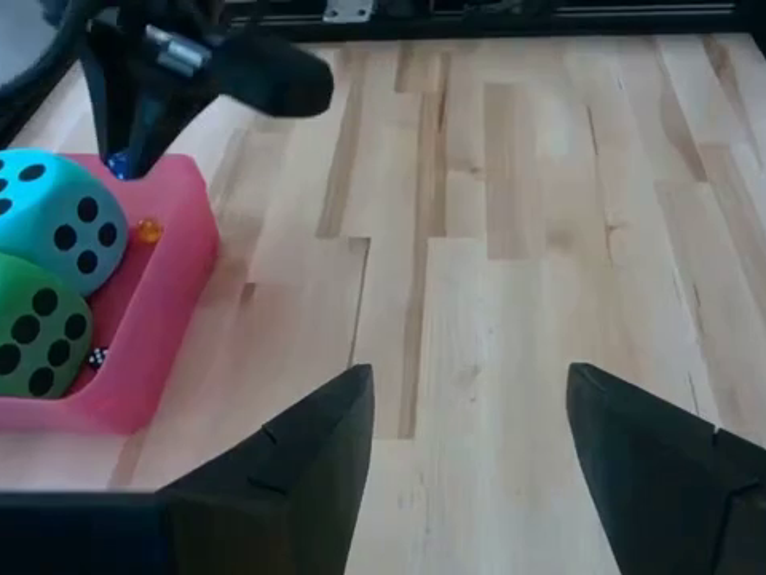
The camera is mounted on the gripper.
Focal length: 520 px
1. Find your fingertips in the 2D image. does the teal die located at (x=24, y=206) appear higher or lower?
higher
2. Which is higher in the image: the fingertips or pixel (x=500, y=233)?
pixel (x=500, y=233)
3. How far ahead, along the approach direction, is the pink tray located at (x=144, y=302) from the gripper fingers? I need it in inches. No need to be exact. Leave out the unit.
7
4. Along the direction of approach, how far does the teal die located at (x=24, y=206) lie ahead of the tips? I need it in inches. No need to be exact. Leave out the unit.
8
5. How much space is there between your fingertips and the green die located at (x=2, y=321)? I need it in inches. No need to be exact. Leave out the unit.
12
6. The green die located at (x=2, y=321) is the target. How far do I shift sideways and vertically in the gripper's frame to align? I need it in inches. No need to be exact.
left 9, then down 2
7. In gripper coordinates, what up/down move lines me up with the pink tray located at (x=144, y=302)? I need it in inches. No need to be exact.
down 2
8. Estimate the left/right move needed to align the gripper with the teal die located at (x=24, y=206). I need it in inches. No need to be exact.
left 10
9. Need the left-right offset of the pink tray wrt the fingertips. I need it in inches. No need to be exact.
left 7
